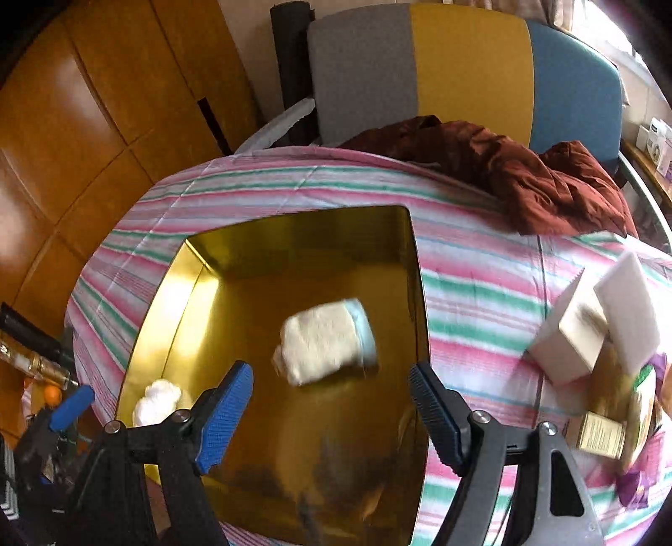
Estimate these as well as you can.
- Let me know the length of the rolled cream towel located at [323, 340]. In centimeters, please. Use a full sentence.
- The true length of the rolled cream towel located at [323, 340], not its pixel size, is 7.6cm.
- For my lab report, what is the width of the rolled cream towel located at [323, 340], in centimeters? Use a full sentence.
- From the image, the width of the rolled cream towel located at [323, 340] is estimated at 5.4cm.
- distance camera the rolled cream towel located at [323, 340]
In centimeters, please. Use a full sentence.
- Seen from the camera, the rolled cream towel located at [323, 340] lies at a depth of 18.4cm.
